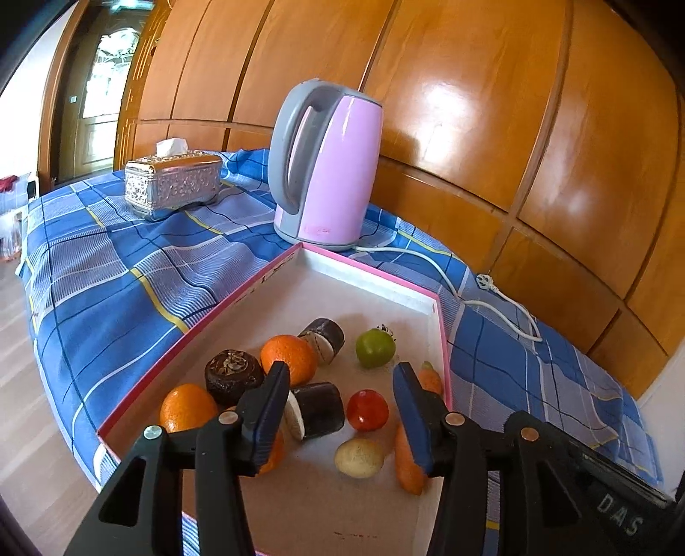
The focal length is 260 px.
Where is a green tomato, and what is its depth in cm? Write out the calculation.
Pixel: (374, 349)
Endpoints: (356, 354), (394, 341)
Size in pixels = √((394 − 356)² + (354 − 341)²) = 40 px
Actual size ≈ 3.4 cm
Distance from the camera = focal length × actual size ÷ size in pixels = 260 × 3.4 ÷ 40 = 22.1 cm
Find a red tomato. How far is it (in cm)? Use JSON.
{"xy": [367, 409], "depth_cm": 16.1}
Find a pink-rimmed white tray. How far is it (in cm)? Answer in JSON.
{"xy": [367, 280], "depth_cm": 32.1}
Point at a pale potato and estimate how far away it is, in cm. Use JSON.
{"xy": [358, 458], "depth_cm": 12.7}
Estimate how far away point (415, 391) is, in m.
0.093
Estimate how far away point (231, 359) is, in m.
0.159
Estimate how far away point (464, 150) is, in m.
0.416
